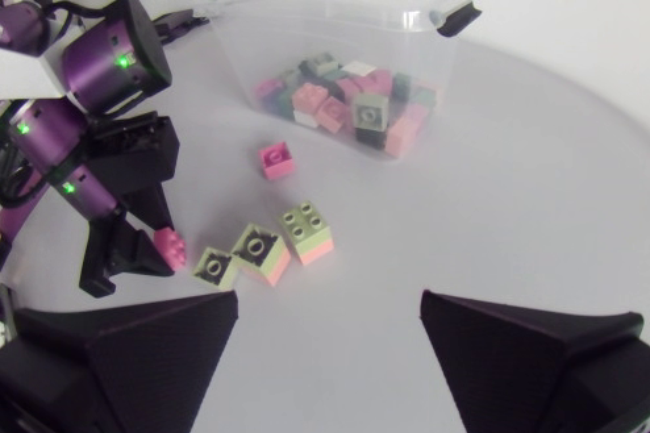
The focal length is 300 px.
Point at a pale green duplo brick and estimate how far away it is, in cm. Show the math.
Location: (301, 221)
Edges: (295, 208), (316, 246)
Span in pixels = √((316 - 295)² + (246 - 208)²) = 43 px
Real span ≈ 3.6 cm
Depth = focal length · real span / span in pixels = 300 · 3.6 / 43 = 25.1 cm
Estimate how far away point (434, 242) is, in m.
0.26
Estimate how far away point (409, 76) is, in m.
0.21
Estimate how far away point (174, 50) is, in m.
0.64
